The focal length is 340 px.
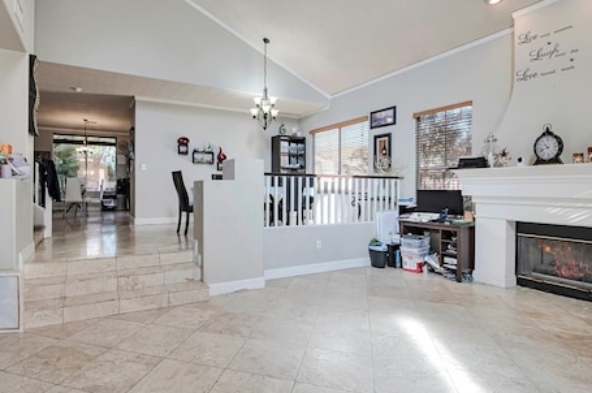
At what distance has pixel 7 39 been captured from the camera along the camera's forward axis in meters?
3.02

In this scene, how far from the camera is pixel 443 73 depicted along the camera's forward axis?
546 centimetres

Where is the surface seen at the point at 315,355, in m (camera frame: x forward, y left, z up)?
(2.46, -0.12, -1.11)

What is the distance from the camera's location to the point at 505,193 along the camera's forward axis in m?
4.40

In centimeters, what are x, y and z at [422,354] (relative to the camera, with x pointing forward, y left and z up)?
(257, -86, -111)

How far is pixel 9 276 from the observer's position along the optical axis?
255 centimetres

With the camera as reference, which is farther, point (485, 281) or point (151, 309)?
point (485, 281)

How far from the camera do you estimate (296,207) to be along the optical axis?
190 inches

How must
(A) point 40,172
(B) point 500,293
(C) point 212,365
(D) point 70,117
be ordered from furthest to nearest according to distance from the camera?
(D) point 70,117 → (A) point 40,172 → (B) point 500,293 → (C) point 212,365

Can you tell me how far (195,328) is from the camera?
2.81 meters

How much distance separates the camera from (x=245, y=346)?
2.53 m

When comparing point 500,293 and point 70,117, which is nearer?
point 500,293

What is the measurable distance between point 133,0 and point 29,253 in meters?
3.81

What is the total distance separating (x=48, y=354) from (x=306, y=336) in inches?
74.4

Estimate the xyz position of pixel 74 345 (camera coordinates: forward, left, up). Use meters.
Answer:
(2.39, 1.66, -1.11)

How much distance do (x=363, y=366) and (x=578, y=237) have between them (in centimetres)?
309

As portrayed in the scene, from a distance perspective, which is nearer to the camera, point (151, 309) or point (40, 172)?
point (151, 309)

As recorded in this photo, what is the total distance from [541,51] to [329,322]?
12.8 feet

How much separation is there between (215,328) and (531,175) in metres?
3.75

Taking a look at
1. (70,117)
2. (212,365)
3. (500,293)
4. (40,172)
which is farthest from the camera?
(70,117)

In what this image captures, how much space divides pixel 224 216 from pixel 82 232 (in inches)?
123

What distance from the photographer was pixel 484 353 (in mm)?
2645

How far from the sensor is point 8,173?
2.92 meters
